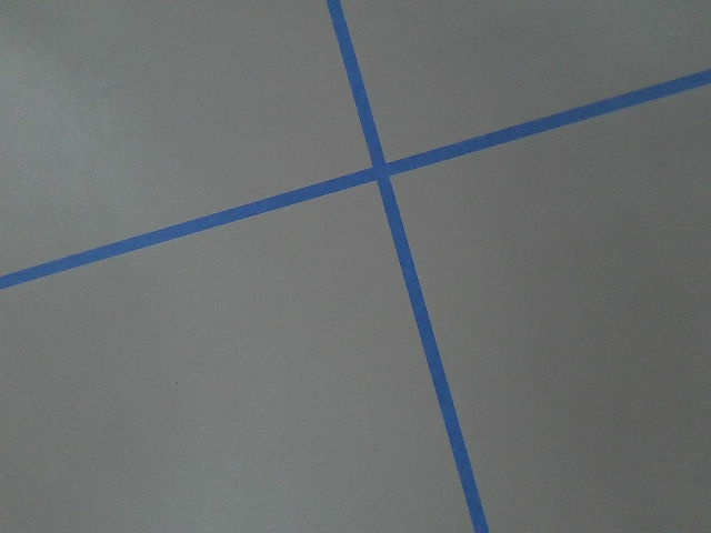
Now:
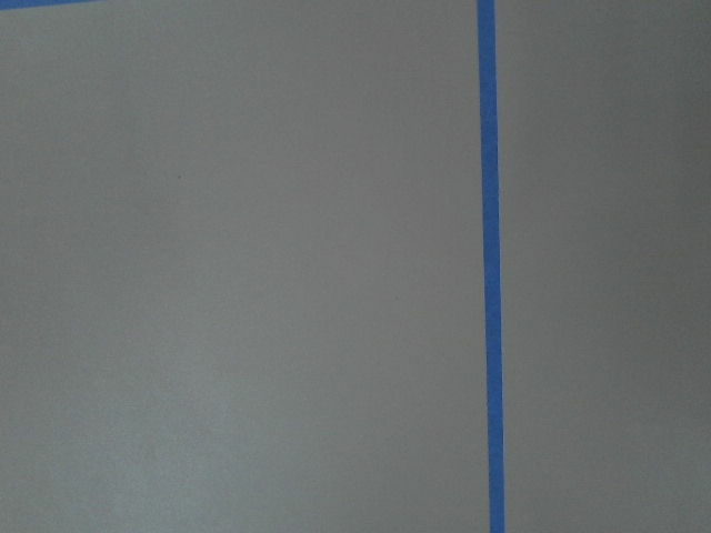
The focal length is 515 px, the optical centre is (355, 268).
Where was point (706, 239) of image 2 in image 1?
[622, 346]
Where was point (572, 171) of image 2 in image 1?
[493, 314]
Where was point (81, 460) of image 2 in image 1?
out of view
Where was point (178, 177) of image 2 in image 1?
[176, 382]
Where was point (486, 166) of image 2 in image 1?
[421, 323]
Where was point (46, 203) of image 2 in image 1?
[73, 424]
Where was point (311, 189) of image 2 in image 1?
[284, 370]
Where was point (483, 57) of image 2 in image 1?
[398, 241]
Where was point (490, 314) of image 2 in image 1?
[457, 448]
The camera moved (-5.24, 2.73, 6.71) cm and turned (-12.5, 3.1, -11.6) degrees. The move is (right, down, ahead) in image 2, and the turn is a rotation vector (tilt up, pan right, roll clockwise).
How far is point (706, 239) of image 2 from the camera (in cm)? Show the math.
Match in image 1: (622, 346)
Lens distortion: small
Corrected for the turn = (622, 346) rotated by (12.5, -3.1, 11.6) degrees = (574, 280)
Parallax in x = 574 - 706 = -132 px
Pixels from centre = 574 - 355 = 219 px
Depth = (focal length * move right - pixels from centre * move ahead) / parallax = (515 * (-5.24) - 219 * 6.71) / (-132) = (-2698.6 - 1469.49) / (-132) = -4168.09 / (-132) = 31.6 cm
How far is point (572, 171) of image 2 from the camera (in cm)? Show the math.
Match in image 1: (493, 314)
Lens distortion: small
Corrected for the turn = (493, 314) rotated by (12.5, -3.1, 11.6) degrees = (463, 226)
Parallax in x = 463 - 572 = -109 px
Pixels from centre = 463 - 355 = 108 px
Depth = (focal length * move right - pixels from centre * move ahead) / parallax = (515 * (-5.24) - 108 * 6.71) / (-109) = (-2698.6 - 724.68) / (-109) = -3423.28 / (-109) = 31.4 cm
